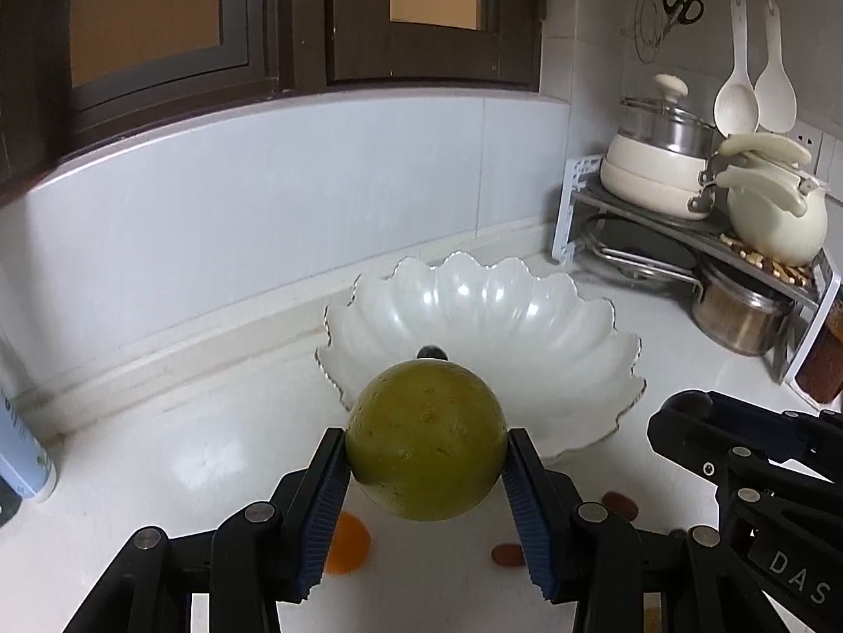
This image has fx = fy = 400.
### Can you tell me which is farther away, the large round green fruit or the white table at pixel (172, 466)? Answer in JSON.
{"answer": "white table"}

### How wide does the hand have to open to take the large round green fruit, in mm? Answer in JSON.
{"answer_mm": 45}

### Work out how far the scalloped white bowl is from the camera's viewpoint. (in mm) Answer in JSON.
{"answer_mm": 412}

